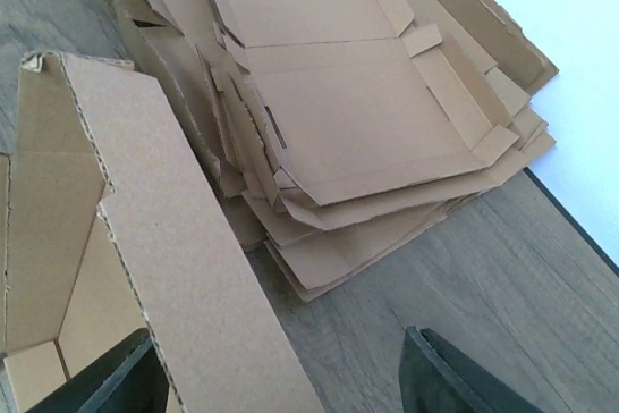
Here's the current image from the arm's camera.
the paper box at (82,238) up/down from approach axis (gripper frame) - Down 2.4 cm.
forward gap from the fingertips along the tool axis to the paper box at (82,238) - 8.8 cm.
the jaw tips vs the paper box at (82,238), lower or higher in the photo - Lower.
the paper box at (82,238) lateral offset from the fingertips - Left 8.5 cm.
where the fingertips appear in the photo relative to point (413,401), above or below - Above.
